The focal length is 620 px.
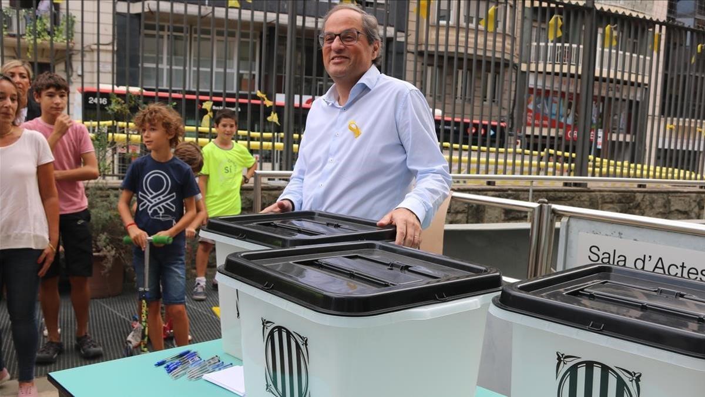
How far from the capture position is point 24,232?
2896 millimetres

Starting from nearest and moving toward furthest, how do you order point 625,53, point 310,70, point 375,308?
point 375,308 < point 310,70 < point 625,53

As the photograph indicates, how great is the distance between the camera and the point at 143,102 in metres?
5.20

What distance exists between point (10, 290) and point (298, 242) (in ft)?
6.72

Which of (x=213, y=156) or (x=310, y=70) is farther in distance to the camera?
(x=310, y=70)

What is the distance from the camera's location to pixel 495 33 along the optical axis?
644cm

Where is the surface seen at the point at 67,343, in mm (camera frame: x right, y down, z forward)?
(-1820, 922, 3959)

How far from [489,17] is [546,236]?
13.9ft

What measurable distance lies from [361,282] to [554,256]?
8.86 feet

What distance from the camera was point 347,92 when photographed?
2.20m

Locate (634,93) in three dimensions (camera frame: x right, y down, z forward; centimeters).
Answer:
(348, -130, 766)

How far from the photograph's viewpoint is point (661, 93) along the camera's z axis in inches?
314

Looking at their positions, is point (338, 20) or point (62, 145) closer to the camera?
point (338, 20)

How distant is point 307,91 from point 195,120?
3.63 ft

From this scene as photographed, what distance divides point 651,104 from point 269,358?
832 centimetres

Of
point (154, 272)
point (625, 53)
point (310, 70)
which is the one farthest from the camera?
point (625, 53)

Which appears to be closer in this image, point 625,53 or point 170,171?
point 170,171

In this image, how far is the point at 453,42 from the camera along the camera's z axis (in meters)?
6.45

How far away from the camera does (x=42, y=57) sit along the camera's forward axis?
194 inches

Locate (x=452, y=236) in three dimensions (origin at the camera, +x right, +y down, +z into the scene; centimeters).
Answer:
(73, 28, 457)

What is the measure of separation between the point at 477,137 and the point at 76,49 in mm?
4060

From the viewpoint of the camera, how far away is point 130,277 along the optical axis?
5316mm

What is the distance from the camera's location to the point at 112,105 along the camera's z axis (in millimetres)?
4957
